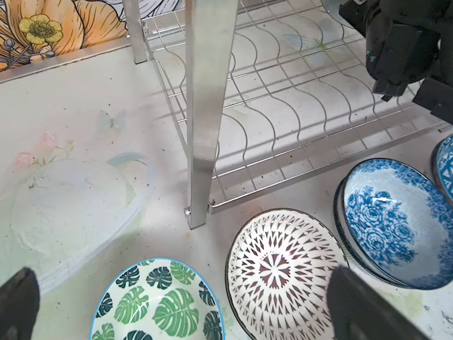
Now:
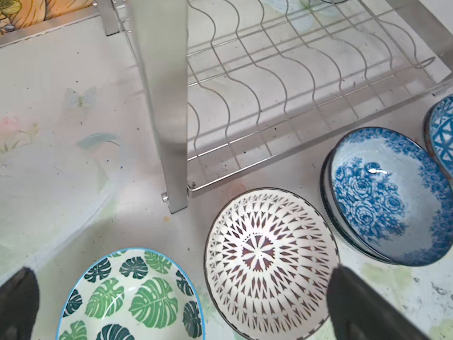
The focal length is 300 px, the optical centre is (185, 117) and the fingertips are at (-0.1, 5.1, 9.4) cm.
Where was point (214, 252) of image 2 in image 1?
[235, 266]
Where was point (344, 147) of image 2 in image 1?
[356, 176]
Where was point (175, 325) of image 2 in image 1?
[195, 335]
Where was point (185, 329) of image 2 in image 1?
[206, 338]
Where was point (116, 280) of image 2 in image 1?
[142, 288]
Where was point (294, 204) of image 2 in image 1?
[309, 225]
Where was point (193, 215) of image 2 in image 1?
[212, 231]
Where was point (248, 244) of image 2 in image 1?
[265, 262]
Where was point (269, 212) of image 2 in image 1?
[286, 232]
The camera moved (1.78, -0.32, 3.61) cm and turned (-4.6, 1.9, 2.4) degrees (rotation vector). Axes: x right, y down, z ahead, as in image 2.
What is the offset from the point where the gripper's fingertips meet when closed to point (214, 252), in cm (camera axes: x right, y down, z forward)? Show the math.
Match in image 1: (235, 266)
Lens distortion: small, but non-square pixels can throw off triangulation
Depth by eye ≈ 27.7 cm
Right of the camera ≈ 2.7 cm
Down from the camera ≈ 11.7 cm
From the fingertips = (right, down, depth) - fingertips = (2.7, 11.7, 27.7) - (-0.1, 5.1, 9.4) = (2.8, 6.6, 18.3) cm
If I closed now, would that point be between the fingertips? no
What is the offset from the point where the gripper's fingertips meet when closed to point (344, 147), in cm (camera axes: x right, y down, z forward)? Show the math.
Match in image 1: (356, 176)
Lens distortion: small
With the camera's turn undone = (356, 176) rotated by (4.6, -1.9, -2.4) degrees = (343, 144)
Shift in y = 144 - 147 = -3 px, too small to triangulate
Depth by eye ≈ 30.4 cm
Right of the camera ≈ 16.2 cm
Down from the camera ≈ 2.9 cm
From the fingertips = (right, down, depth) - fingertips = (16.2, 2.9, 30.4) - (-0.1, 5.1, 9.4) = (16.3, -2.2, 21.0) cm
If I closed now, would that point be between the fingertips? no
